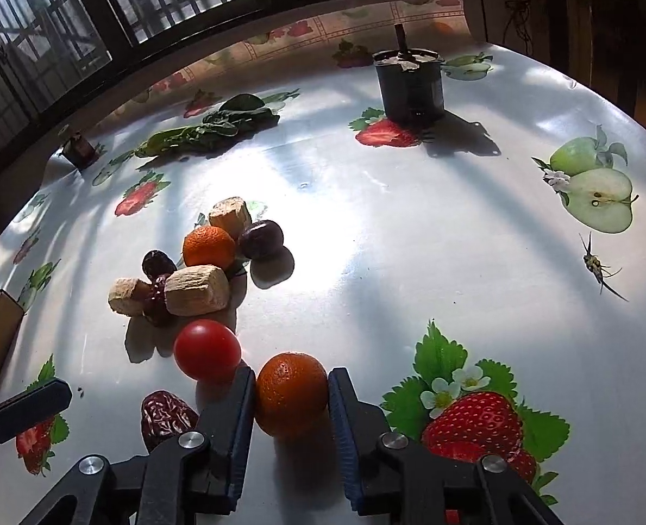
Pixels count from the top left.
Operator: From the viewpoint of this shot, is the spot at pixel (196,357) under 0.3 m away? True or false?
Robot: True
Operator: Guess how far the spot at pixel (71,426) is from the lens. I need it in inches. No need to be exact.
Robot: 6 in
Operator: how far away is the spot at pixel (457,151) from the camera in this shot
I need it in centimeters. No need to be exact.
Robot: 23 cm
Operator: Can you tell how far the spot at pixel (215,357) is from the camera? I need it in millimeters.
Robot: 136 mm
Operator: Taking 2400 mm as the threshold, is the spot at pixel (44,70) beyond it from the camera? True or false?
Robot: False
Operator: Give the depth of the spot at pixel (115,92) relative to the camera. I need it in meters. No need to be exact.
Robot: 1.01 m
